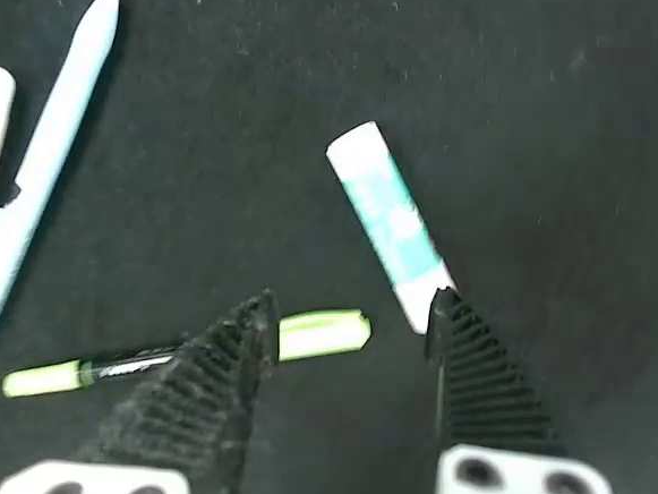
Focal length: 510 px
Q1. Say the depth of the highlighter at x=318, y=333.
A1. 0.204 m.

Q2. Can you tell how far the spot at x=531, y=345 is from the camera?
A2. 0.224 m.

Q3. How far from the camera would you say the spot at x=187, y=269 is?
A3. 0.202 m.

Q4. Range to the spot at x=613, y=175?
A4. 0.212 m.

